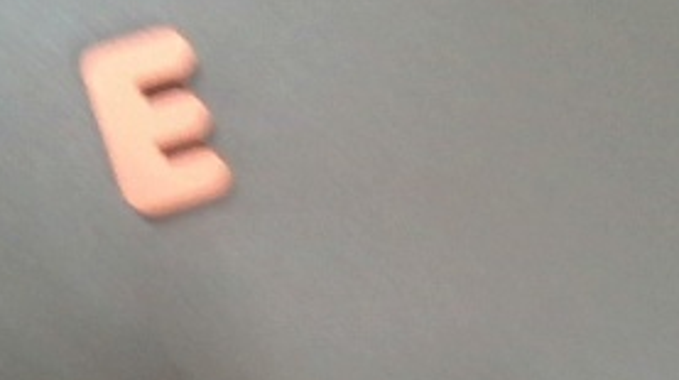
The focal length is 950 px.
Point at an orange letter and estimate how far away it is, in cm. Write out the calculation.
Pixel: (155, 123)
Endpoints: (129, 34), (183, 210)
Apparent size = sqrt((183 - 129)**2 + (210 - 34)**2) = 184 px
Physical size ~ 3.5 cm
Distance = focal length * physical size / apparent size = 950 * 3.5 / 184 = 18.1 cm
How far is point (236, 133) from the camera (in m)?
0.190
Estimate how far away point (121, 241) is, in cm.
19.0
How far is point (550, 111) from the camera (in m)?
0.196
